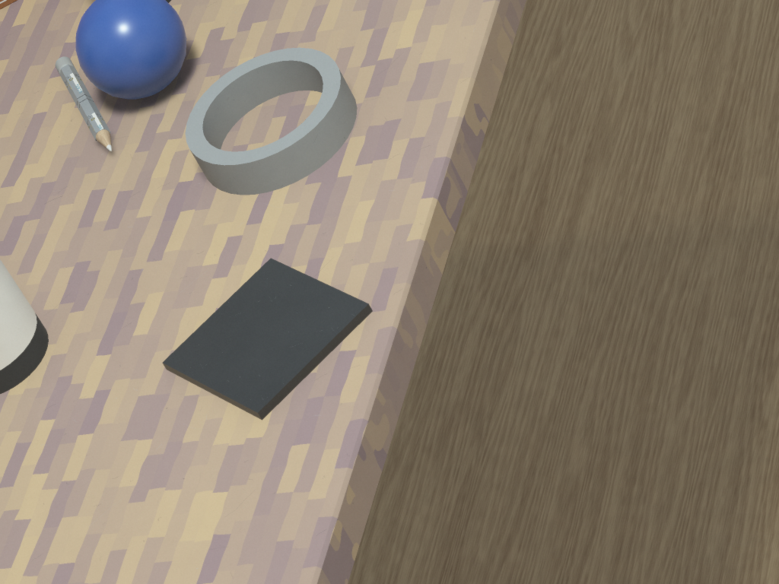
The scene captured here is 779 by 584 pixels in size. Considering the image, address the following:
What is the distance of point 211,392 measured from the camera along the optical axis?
1.752 m

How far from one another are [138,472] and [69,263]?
20.0cm

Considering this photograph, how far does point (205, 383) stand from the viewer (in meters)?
1.751

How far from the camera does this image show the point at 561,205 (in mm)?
3193

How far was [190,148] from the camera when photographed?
187.9cm

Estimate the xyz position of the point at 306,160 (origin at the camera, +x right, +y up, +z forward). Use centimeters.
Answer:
(-4.7, 7.5, 185.2)

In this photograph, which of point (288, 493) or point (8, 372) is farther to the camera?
point (8, 372)

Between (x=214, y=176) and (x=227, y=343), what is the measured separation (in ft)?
0.458

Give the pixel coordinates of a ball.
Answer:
(131, 46)

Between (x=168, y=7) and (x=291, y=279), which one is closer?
(x=291, y=279)

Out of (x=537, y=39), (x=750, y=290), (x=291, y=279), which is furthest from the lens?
(x=537, y=39)

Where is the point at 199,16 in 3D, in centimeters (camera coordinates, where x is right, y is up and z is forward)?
(-11.7, 17.0, 201.8)

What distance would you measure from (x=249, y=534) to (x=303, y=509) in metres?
0.031

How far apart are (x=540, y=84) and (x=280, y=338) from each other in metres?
1.625

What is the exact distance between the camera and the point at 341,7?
196.3 centimetres

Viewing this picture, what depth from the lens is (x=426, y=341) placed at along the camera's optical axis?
312.9cm

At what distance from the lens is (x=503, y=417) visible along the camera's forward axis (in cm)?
300.9

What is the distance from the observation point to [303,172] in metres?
1.855
